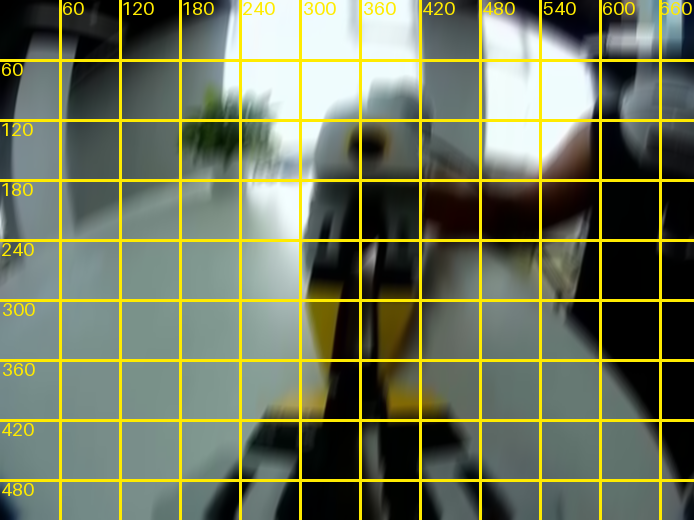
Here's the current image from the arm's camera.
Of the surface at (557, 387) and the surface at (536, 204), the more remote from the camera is the surface at (536, 204).
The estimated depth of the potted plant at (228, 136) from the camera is 688 mm.
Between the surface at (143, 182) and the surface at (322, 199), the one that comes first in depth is the surface at (322, 199).
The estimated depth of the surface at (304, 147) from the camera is 2075 mm.
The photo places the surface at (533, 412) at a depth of 103 mm.
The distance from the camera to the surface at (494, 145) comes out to 1944 mm.
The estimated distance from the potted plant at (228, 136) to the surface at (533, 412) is 879 mm.
